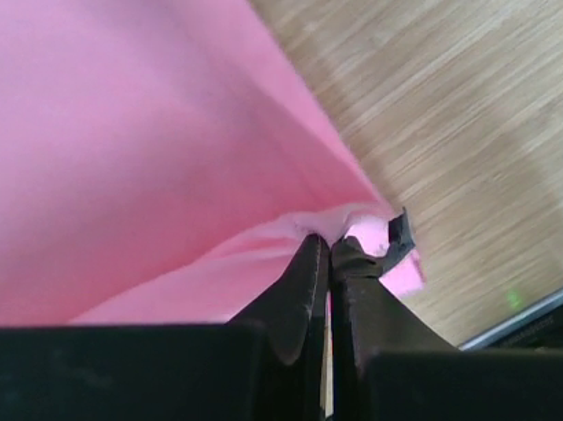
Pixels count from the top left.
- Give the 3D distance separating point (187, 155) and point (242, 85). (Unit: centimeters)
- 4.0 cm
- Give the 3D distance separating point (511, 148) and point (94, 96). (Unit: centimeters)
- 17.3 cm
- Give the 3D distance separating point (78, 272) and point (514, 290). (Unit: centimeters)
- 22.8 cm
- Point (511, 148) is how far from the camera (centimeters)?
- 22.8 cm
